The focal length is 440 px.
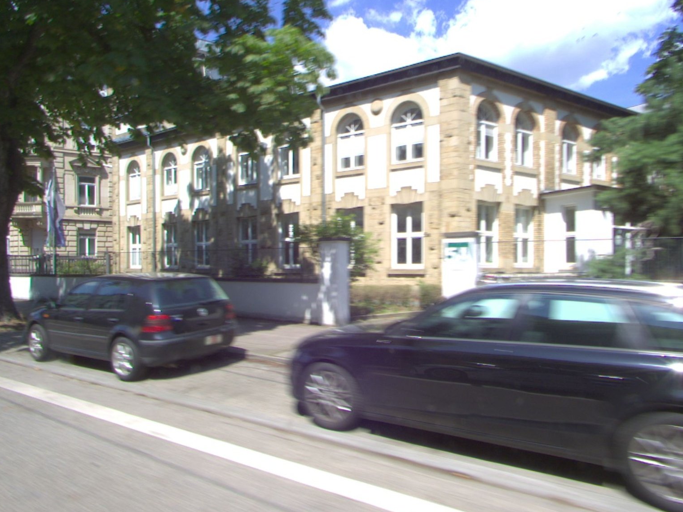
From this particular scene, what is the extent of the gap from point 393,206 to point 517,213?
5.60m

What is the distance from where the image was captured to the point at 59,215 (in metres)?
19.7

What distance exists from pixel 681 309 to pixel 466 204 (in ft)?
40.2

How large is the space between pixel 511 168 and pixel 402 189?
411cm

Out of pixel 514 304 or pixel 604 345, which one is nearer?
pixel 514 304

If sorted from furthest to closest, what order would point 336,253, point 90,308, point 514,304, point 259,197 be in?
point 259,197 > point 336,253 > point 90,308 > point 514,304

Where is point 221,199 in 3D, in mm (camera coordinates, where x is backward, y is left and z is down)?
(-20852, 5583, -2525)

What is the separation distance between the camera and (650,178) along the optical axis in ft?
33.7

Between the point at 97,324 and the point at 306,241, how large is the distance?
5.15 metres

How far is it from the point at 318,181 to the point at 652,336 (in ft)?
50.8

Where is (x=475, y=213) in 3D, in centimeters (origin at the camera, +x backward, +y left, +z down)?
(-1509, -463, -142)

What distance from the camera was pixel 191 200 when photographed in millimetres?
22188

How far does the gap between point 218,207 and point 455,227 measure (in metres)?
11.5

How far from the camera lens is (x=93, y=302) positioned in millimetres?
6812

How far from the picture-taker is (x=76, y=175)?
32.8 meters

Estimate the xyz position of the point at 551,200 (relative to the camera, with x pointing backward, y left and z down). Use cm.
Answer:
(-1657, -800, -203)

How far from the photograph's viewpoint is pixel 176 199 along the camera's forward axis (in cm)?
2292

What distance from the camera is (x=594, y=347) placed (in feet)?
14.1

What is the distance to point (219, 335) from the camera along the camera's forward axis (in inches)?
266

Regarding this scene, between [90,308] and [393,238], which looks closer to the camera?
[90,308]

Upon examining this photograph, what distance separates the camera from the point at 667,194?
10080mm

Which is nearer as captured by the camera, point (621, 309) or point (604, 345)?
point (621, 309)

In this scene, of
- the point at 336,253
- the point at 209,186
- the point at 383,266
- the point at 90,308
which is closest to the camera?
the point at 90,308
